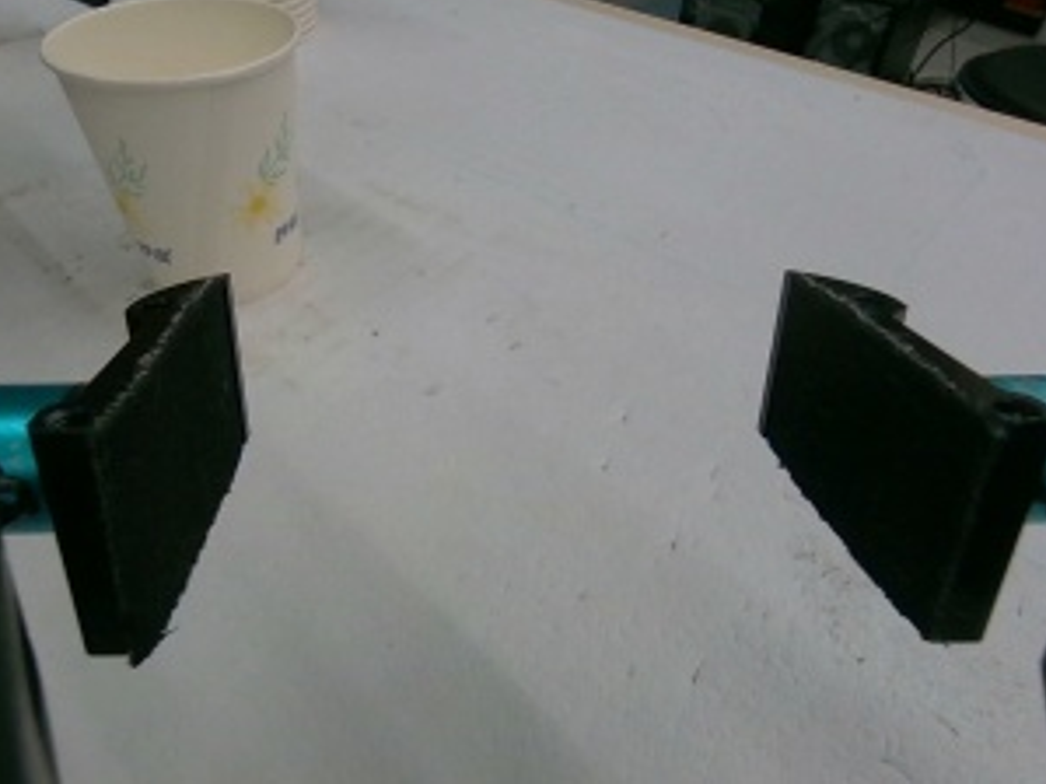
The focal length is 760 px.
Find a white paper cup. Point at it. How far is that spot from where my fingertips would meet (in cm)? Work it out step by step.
Where the fingertips would meet: pixel (504, 407), depth ≈ 11.2 cm
White paper cup: pixel (159, 43), depth ≈ 24.2 cm
Ahead = object depth − fingertip depth = 24.2 − 11.2 = 13.0 cm
Right of the fingertips ≈ -10.0 cm
Down from the fingertips ≈ -10.8 cm
Total distance = √(ahead² + right² + down²) = √(13.0² + (-10.0)² + (-10.8)²) = 19.6 cm
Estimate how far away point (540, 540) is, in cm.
18.6
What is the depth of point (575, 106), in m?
0.37
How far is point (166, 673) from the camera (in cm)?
16.2
